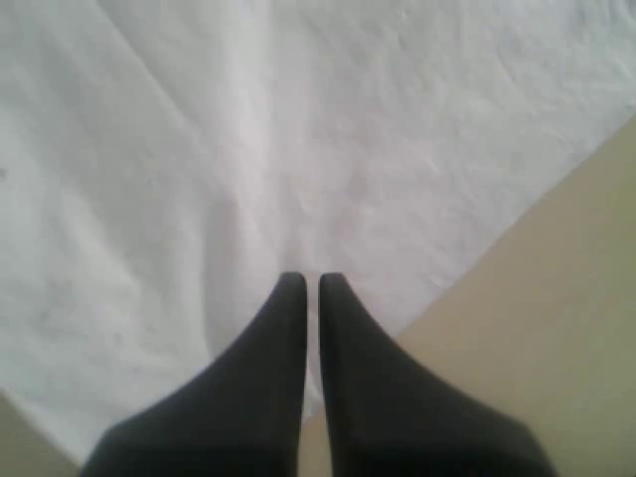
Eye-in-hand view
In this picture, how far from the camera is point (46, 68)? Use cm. 18
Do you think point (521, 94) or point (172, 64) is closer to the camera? point (172, 64)
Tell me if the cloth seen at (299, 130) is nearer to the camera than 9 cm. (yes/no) No.
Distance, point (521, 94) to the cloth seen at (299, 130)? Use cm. 12
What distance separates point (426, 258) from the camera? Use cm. 23
